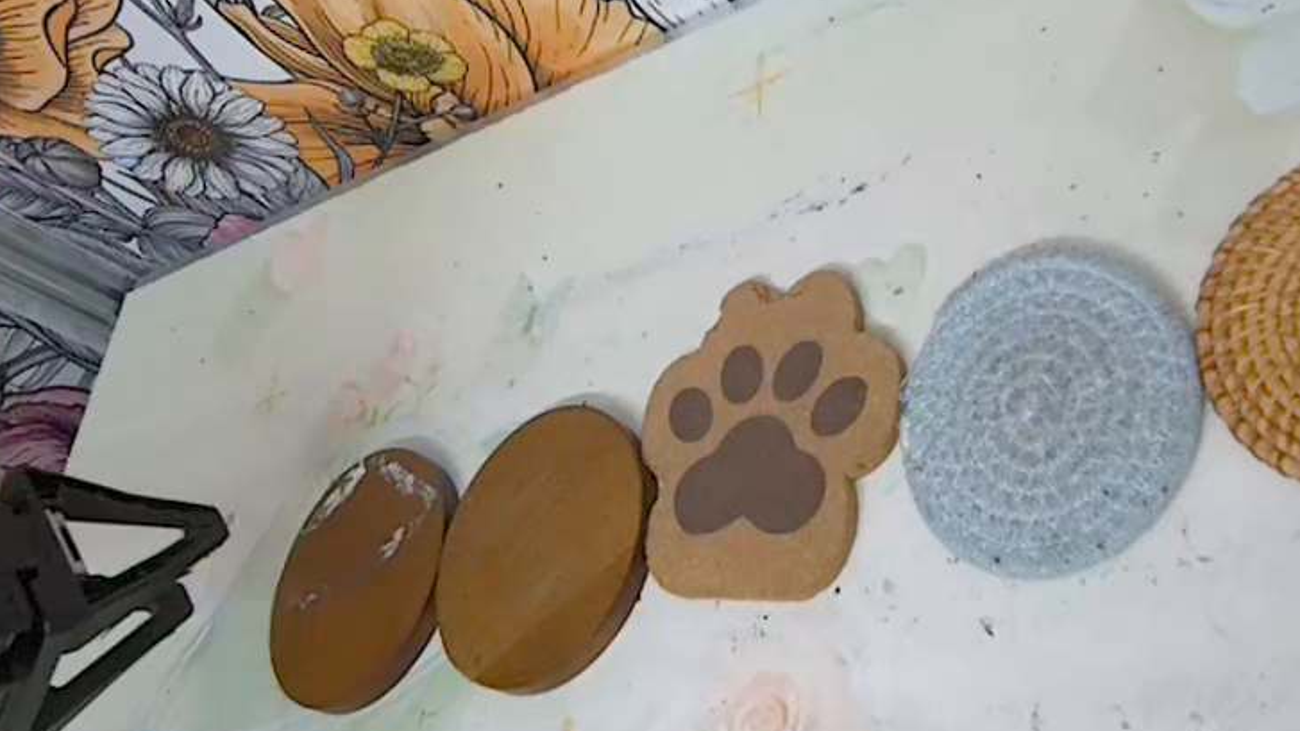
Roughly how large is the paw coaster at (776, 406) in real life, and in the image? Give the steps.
Actual size ≈ 11.4 cm
Edges: (773, 292), (773, 599)
Apparent size = 599 − 292 = 307 px
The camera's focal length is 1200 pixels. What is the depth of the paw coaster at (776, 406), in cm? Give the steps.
Depth = focal length × actual size ÷ apparent size = 1200 × 11.4 ÷ 307 = 44.6 cm
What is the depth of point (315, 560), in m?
0.56
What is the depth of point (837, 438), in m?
0.44
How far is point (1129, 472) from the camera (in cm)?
37.0
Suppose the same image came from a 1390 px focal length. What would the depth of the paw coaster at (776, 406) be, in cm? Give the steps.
Depth = focal length × actual size ÷ apparent size = 1390 × 11.4 ÷ 307 = 51.6 cm
